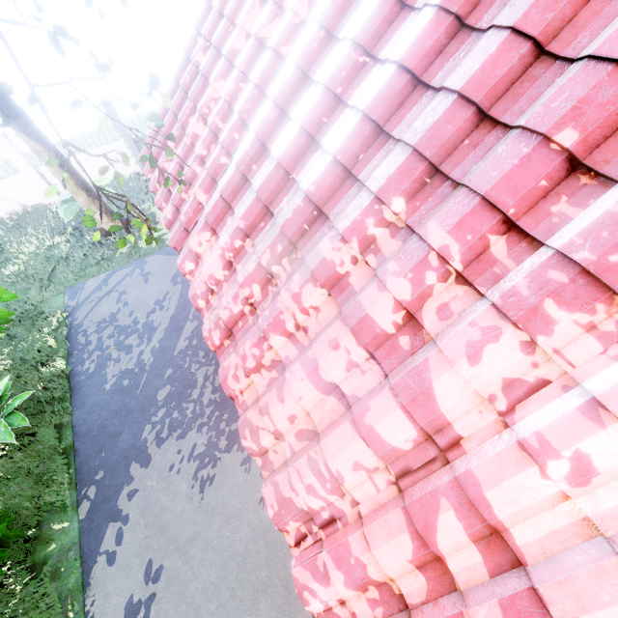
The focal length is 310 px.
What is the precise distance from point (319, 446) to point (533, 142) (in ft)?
8.22

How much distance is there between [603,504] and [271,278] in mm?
2807

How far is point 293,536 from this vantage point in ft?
8.66

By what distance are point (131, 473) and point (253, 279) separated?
5.45m

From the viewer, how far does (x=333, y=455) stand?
236cm

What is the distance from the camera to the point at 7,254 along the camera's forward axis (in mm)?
9891

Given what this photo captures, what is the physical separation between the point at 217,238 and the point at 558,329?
3.67 metres

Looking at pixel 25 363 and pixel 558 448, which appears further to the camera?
pixel 25 363

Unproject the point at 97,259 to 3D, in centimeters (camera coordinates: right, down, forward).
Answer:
(-668, -157, 973)

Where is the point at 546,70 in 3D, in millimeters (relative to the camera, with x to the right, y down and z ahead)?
(1412, -1417, 1840)

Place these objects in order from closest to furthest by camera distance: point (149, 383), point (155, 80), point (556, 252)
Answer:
point (556, 252) → point (155, 80) → point (149, 383)

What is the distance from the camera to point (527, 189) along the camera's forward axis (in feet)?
5.76

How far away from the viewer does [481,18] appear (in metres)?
2.12

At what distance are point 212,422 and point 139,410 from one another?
1750mm

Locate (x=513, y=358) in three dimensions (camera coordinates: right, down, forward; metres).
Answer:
(1.13, 0.28, 1.71)

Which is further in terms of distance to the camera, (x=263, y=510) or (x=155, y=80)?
(x=263, y=510)

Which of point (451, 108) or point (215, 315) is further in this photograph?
point (215, 315)

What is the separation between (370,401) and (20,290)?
38.1 ft

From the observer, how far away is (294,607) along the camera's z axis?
486cm

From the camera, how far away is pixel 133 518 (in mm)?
5738

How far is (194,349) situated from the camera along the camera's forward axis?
24.9 ft

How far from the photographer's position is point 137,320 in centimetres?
822

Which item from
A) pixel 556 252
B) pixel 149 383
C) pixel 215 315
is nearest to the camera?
pixel 556 252
